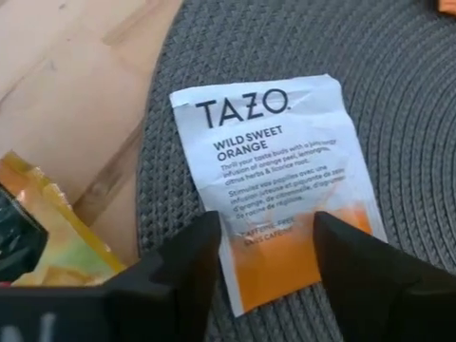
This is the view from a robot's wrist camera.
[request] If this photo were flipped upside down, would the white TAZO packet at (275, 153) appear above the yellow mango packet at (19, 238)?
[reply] no
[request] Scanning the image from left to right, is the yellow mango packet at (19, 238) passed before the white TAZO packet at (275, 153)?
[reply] yes
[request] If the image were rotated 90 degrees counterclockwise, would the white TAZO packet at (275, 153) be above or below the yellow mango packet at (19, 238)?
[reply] above
